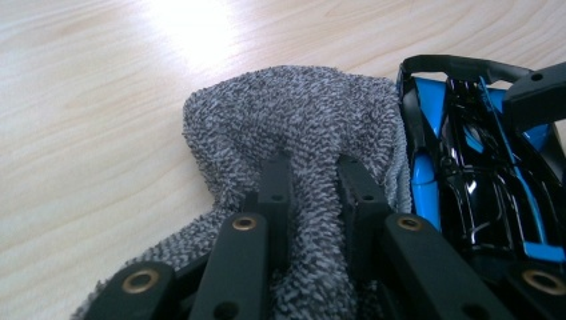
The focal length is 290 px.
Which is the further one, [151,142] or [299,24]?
[299,24]

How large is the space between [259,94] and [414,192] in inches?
2.43

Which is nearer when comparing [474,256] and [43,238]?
[474,256]

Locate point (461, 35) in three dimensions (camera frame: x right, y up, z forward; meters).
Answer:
(0.123, 0.086, 0.198)

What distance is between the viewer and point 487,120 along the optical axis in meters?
0.114

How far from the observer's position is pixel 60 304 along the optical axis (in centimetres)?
9.7

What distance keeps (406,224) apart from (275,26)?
0.162 meters

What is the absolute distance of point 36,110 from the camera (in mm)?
139

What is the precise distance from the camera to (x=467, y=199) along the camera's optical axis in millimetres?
96

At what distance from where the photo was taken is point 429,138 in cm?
11.2

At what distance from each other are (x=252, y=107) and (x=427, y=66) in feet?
0.280

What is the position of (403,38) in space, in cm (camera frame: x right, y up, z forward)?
(8.0, 8.1, 19.1)

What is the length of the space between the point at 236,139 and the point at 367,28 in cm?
14.9

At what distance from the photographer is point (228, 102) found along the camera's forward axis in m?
0.096

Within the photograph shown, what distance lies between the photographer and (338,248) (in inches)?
2.93

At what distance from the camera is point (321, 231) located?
0.076 metres

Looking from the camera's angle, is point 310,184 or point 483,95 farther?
point 483,95

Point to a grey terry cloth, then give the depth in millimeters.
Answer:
[301, 126], 90 millimeters
